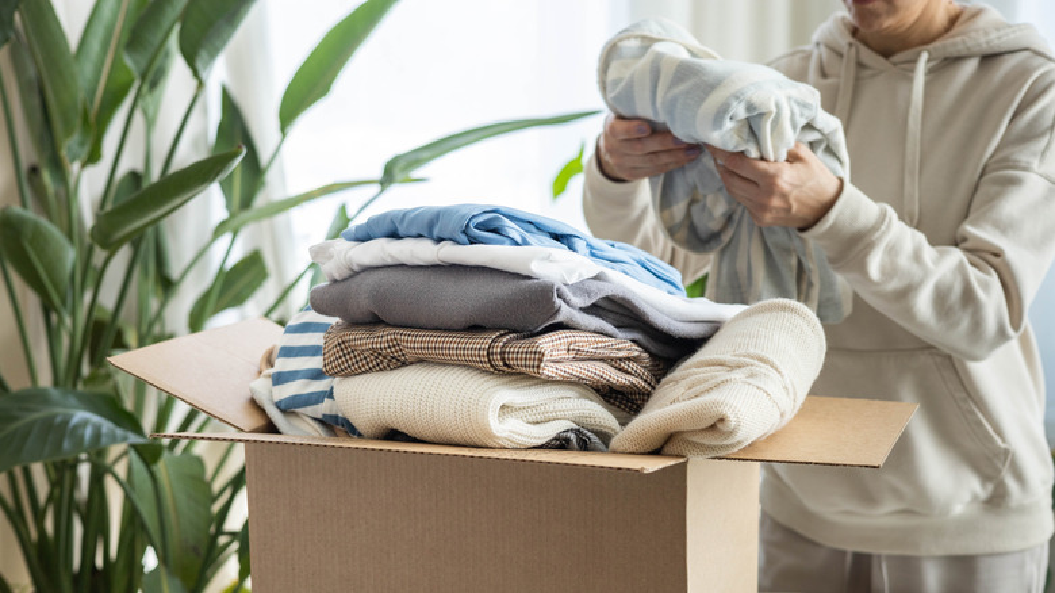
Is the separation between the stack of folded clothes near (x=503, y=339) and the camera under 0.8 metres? no
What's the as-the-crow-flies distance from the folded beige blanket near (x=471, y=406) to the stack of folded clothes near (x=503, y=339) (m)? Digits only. 0.07
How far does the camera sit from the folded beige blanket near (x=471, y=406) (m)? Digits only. 1.25
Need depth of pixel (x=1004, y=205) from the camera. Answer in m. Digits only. 1.81
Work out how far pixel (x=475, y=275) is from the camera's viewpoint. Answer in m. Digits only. 1.33
